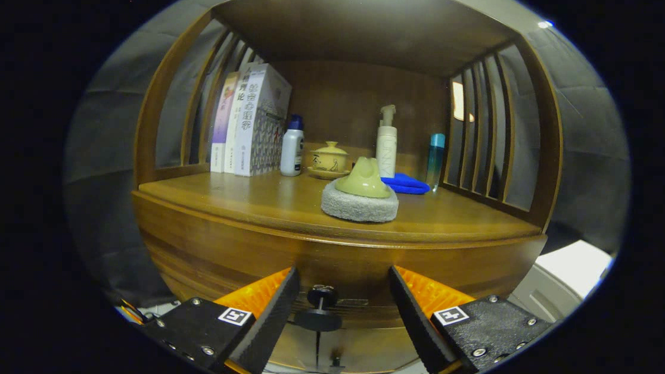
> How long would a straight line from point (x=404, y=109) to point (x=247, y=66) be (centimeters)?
39.4 cm.
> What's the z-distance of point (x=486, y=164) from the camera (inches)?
10.7 in.
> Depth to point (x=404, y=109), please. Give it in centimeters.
44.4 cm.
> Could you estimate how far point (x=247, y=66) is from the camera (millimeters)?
293 mm.
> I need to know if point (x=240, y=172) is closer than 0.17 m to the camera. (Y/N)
N.
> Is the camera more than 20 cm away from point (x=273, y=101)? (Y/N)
Y.
